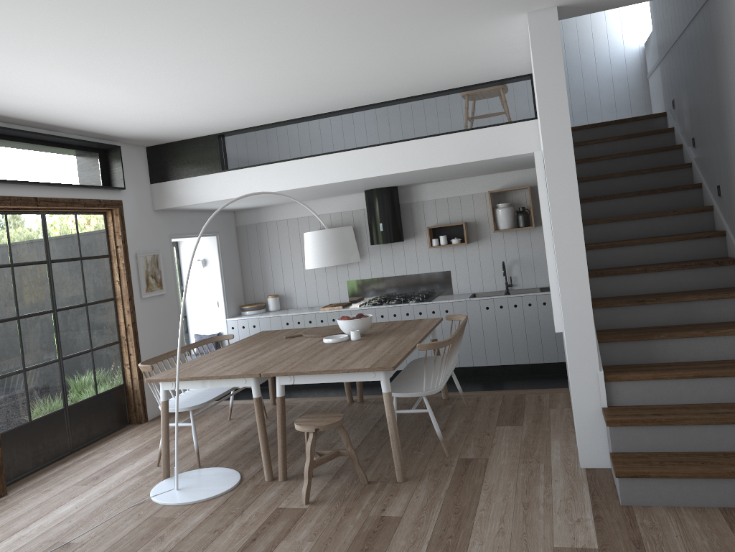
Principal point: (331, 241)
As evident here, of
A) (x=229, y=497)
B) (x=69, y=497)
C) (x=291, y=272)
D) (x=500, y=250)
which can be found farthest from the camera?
(x=291, y=272)

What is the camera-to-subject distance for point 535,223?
7.46m

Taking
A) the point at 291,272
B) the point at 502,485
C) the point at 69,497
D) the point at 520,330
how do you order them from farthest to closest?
the point at 291,272, the point at 520,330, the point at 69,497, the point at 502,485

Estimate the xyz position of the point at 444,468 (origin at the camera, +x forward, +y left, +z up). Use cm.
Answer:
(420, -76, -150)

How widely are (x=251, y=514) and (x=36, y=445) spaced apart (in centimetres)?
240

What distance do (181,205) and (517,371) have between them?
13.5 ft

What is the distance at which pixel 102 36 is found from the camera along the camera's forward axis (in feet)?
11.4

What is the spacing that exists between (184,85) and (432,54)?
183cm

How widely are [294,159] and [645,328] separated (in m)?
3.54

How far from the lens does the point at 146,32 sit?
137 inches

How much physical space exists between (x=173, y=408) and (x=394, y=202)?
385 centimetres

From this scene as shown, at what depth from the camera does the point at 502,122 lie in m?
5.79

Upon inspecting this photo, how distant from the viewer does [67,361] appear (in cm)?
567

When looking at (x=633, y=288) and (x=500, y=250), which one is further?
(x=500, y=250)

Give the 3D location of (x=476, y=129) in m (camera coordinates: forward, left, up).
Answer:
(5.79, -1.32, 1.03)

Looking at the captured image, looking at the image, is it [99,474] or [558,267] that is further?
[99,474]

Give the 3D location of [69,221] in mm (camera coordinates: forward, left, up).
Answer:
(5879, 2426, 187)

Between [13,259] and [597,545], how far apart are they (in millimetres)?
4648

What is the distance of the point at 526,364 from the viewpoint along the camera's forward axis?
7015 millimetres

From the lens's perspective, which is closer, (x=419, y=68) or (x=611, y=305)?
(x=611, y=305)

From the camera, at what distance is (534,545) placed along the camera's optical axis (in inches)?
121

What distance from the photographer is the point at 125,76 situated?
4.25m

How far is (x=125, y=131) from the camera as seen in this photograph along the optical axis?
597 cm
